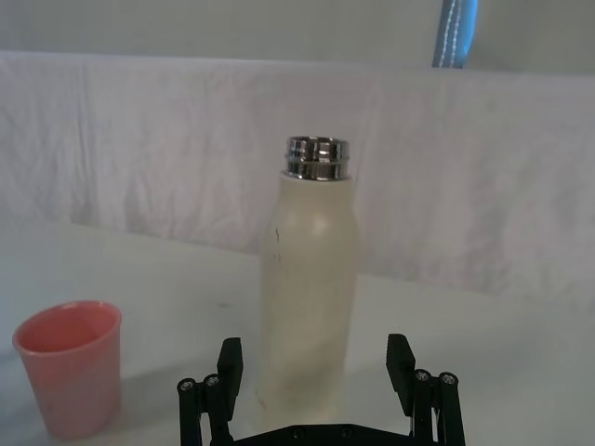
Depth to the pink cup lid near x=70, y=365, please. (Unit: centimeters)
24

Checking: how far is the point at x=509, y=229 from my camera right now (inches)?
22

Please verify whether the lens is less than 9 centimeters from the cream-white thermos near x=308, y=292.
no

